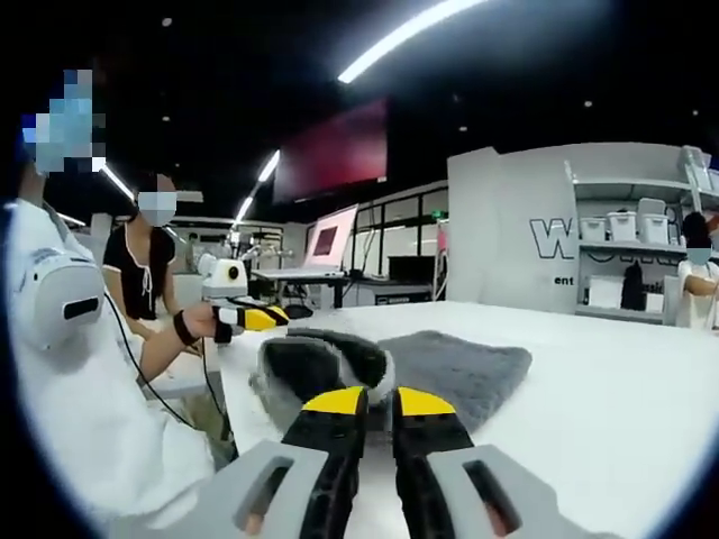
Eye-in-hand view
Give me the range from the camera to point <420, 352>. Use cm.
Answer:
35.4 cm
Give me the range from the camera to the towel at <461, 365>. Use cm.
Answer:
28.8 cm
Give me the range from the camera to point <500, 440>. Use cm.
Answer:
14.0 cm
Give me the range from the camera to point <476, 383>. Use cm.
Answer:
23.0 cm
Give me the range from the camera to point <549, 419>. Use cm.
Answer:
15.1 cm
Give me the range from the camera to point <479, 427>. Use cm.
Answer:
16.6 cm
